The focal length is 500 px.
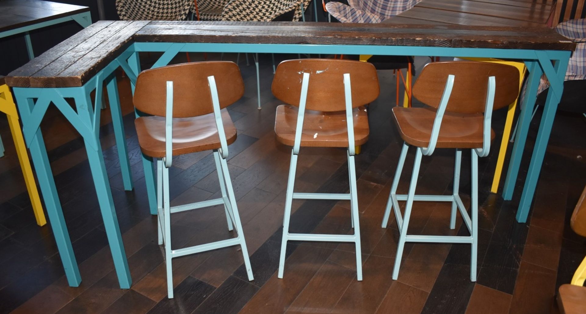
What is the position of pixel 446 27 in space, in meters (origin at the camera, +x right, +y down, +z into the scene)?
(0.71, -0.60, 2.29)

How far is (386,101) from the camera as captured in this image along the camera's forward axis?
3977 mm

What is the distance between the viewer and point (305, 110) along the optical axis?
215 cm

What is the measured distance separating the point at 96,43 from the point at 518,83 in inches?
66.4

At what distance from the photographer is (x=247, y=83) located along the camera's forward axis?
440 cm

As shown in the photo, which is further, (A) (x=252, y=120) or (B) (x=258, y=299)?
(A) (x=252, y=120)

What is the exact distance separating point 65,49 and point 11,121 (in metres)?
0.53

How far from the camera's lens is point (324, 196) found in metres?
2.29

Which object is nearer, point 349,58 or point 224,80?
point 224,80

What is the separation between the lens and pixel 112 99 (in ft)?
7.90

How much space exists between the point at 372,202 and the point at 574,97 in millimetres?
1332

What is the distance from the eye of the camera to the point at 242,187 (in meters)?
2.82

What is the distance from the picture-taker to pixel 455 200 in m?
2.33

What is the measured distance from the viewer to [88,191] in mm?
2777

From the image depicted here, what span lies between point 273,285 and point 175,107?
860 mm

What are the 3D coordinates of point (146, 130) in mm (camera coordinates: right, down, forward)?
(-593, -106, 2012)

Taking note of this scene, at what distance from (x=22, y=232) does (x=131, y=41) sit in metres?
1.11

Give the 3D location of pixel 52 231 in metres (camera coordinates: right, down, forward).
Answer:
(-1.19, 0.37, 2.46)

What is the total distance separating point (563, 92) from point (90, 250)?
2711mm

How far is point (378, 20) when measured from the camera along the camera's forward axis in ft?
13.3

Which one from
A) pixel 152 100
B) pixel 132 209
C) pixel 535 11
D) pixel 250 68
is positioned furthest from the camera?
pixel 250 68

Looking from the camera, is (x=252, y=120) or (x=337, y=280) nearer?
(x=337, y=280)

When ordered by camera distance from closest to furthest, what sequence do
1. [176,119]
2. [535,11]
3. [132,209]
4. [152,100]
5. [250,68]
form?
1. [152,100]
2. [176,119]
3. [132,209]
4. [535,11]
5. [250,68]
